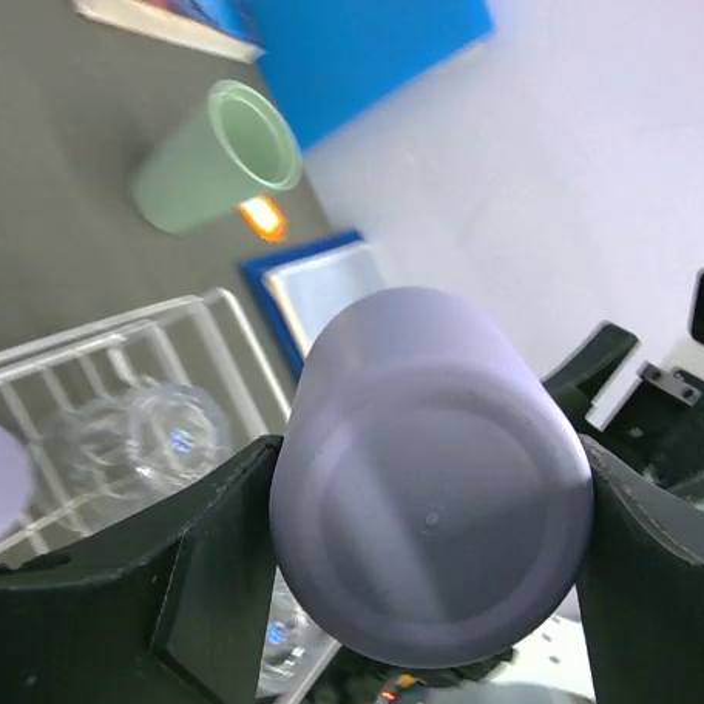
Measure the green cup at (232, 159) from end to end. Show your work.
True size ≈ 14.1 cm
Endpoints: (167, 231), (276, 111)
Size in pixels = √((276 − 167)² + (231 − 111)²) = 162 px
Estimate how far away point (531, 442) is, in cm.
10.8
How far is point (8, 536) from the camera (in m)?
0.335
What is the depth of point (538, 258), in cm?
72.0
